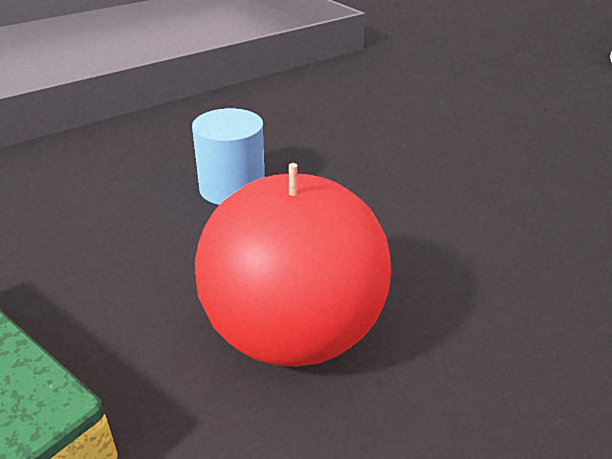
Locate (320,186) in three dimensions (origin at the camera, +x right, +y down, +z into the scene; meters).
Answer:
(0.005, -0.014, 0.192)

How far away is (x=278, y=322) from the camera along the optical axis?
6.90 inches

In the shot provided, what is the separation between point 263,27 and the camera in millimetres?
487

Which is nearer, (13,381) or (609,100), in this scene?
(13,381)

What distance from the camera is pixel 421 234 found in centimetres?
27.1

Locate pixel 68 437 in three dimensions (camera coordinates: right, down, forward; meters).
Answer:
(-0.062, 0.055, 0.157)

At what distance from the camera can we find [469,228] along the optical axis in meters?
0.28

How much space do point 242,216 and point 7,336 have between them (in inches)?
3.16

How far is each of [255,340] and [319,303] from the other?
24 millimetres

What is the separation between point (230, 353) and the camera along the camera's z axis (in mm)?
213

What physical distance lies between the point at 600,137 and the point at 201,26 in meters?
0.31

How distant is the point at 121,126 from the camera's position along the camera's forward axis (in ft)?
1.15

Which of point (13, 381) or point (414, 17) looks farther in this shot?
point (414, 17)

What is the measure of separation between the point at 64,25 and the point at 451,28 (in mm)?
318

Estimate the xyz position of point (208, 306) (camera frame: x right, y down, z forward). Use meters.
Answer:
(-0.031, 0.024, 0.188)

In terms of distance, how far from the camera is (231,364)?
8.24 inches

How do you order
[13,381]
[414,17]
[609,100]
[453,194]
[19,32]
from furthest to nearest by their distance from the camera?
[414,17]
[19,32]
[609,100]
[453,194]
[13,381]

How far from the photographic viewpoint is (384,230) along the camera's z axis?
273mm

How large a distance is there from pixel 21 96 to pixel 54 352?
0.17 meters

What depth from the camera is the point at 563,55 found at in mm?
451

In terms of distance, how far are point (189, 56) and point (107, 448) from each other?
0.866ft

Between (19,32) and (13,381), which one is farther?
(19,32)

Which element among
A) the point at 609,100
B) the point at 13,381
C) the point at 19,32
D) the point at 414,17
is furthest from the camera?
the point at 414,17
